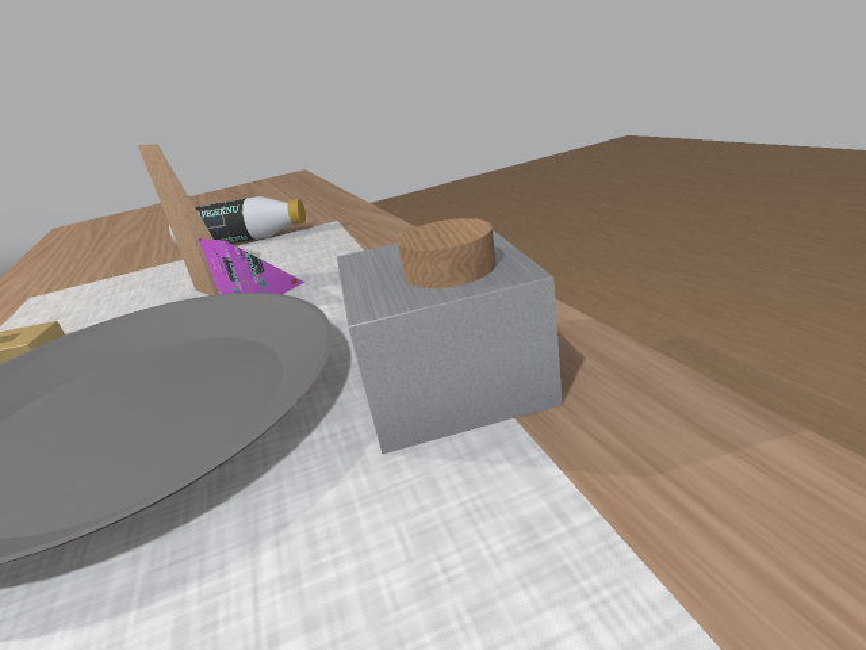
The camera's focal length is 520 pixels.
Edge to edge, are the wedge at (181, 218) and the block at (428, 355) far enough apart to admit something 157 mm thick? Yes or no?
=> yes
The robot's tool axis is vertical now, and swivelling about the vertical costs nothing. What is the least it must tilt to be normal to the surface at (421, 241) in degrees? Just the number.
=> 0
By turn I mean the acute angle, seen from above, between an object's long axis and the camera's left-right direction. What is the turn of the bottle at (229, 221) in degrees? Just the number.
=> 1
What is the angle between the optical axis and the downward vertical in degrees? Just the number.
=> 64
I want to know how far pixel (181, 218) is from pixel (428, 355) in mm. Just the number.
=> 348
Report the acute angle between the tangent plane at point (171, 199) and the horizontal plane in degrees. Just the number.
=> 89
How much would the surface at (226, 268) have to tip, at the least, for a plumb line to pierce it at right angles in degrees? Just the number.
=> 90
